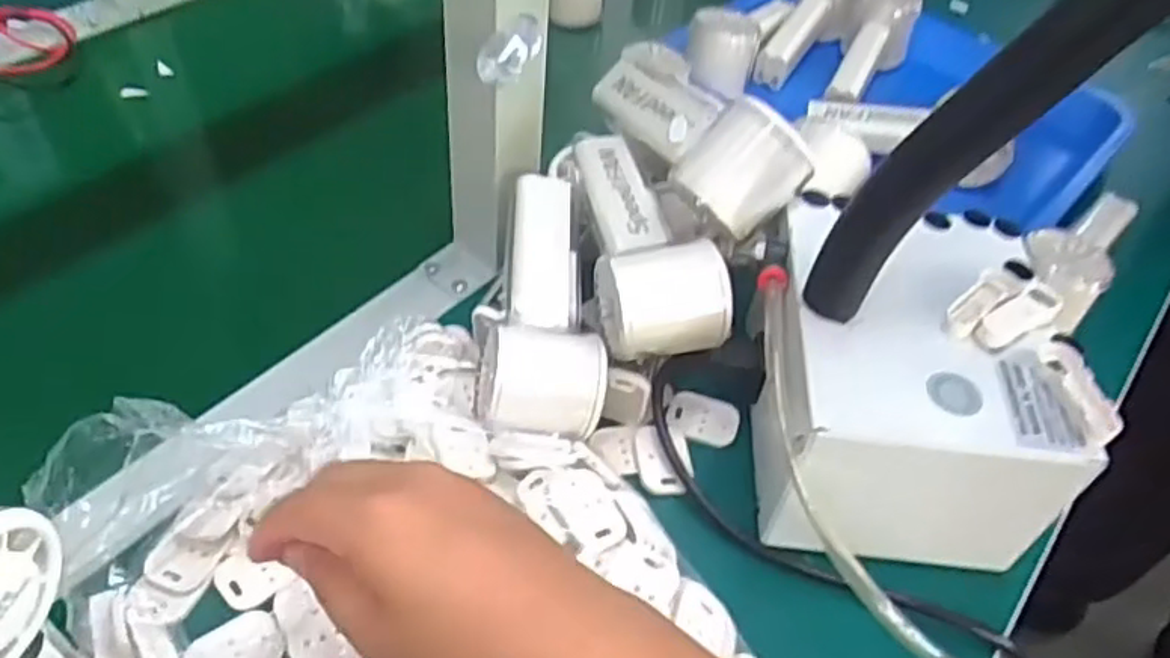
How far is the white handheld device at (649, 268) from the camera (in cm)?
48.3
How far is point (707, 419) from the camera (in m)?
0.491
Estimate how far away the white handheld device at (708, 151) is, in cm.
48.7
